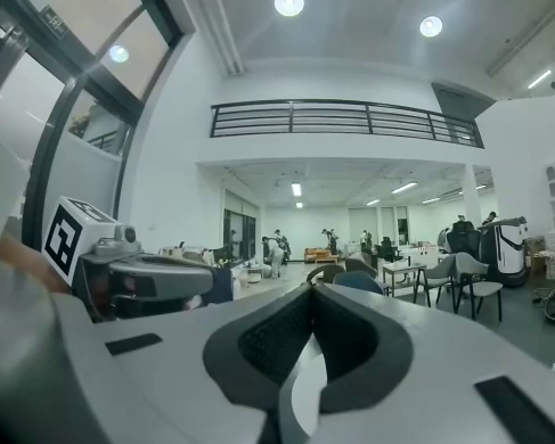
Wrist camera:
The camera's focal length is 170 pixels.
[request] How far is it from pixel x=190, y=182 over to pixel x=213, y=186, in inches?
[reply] about 30.2 inches
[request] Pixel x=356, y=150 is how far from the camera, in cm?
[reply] about 255.5 centimetres
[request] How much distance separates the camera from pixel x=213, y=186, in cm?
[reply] about 366.3 centimetres
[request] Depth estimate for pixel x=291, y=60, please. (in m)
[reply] about 3.019 metres
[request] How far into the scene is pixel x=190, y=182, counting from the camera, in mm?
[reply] about 2915 millimetres
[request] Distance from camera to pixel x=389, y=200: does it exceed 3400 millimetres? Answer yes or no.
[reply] yes
